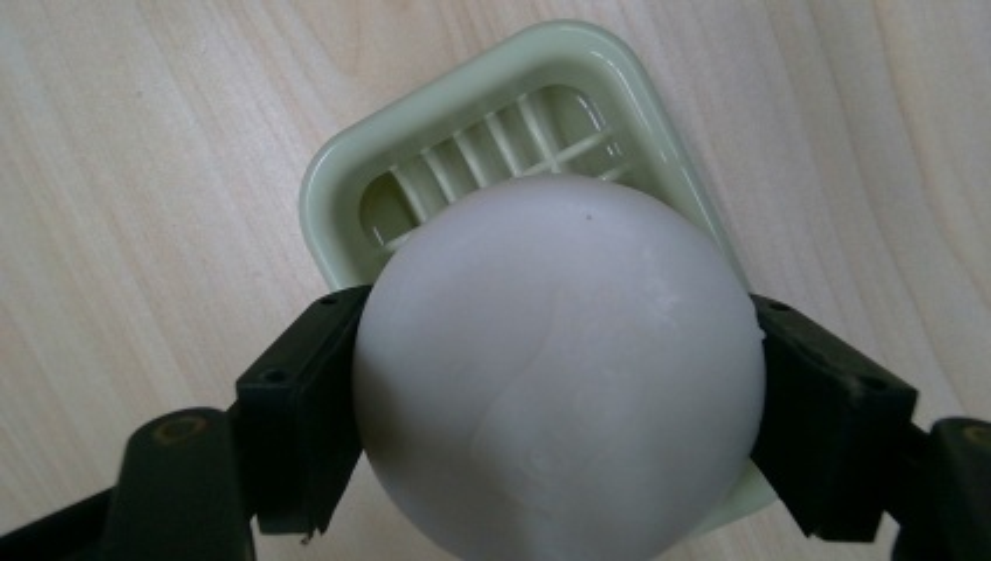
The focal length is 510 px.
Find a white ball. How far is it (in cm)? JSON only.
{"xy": [559, 356], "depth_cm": 6.9}
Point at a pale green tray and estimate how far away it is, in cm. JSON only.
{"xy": [548, 108], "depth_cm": 12.3}
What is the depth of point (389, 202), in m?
0.133
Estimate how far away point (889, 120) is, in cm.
13.2
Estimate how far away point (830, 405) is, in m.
0.068
